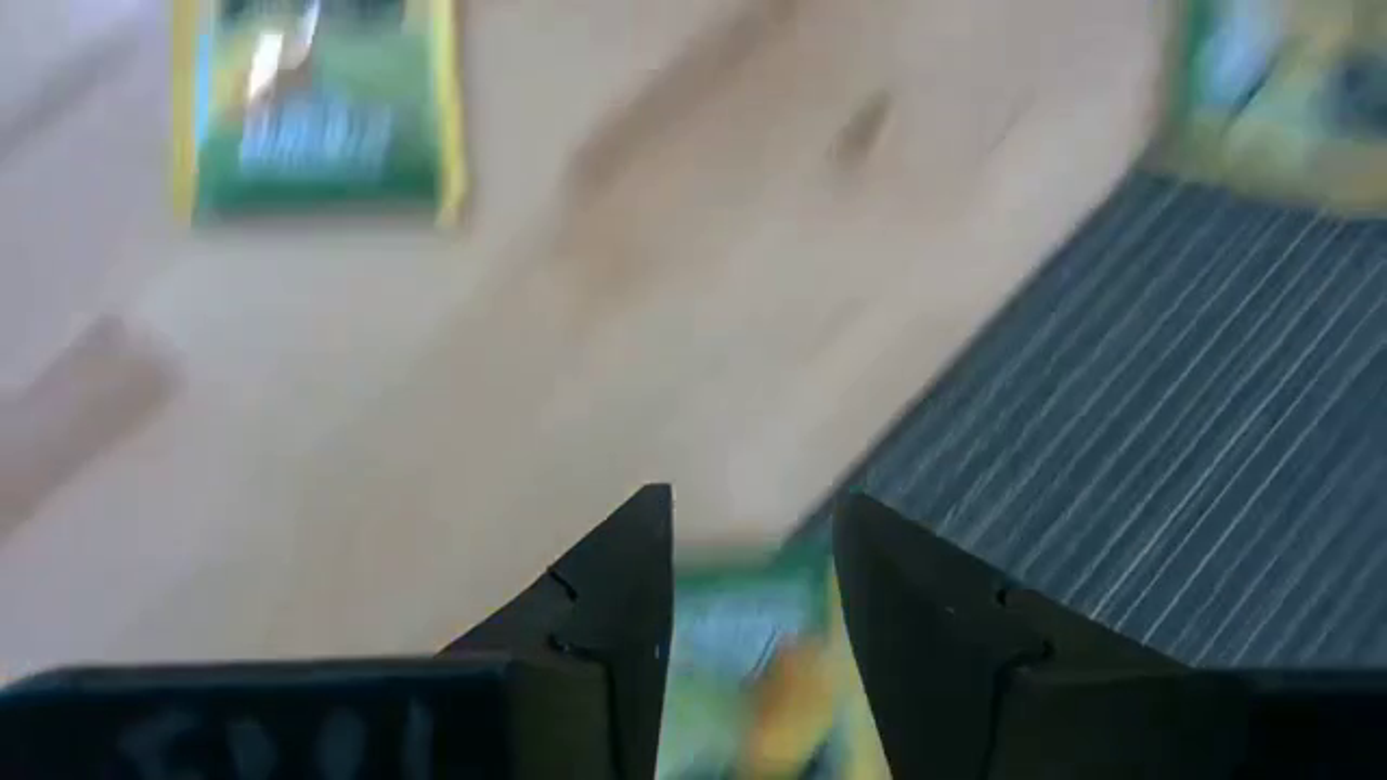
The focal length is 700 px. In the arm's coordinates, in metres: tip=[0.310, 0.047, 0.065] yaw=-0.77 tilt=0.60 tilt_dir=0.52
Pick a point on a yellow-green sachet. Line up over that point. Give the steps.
Yellow-green sachet: pixel (748, 664)
Spot straight below the gripper: (697, 533)
Offset right in the image ≈ 0.012 m
Offset up in the image ≈ -0.030 m
Image right, in the arm's axes = (cos(yaw), sin(yaw)) = (cos(-0.77), sin(-0.77)) = (0.718, -0.696)
Image up, in the arm's axes = (-sin(yaw), cos(yaw)) = (0.696, 0.718)
Move = offset right × image right + offset up × image up = 0.012 × (0.718, -0.696) + (-0.030) × (0.696, 0.718) = (-0.012, -0.030) m
New position = tip + move = (0.310, 0.047) + (-0.012, -0.030) = (0.298, 0.017) m
Distance to move = √((-0.012)² + (-0.030)²) = 0.032 m
Lined up to begin with (within 0.02 m)? 0.032 ≥ 0.02, so no
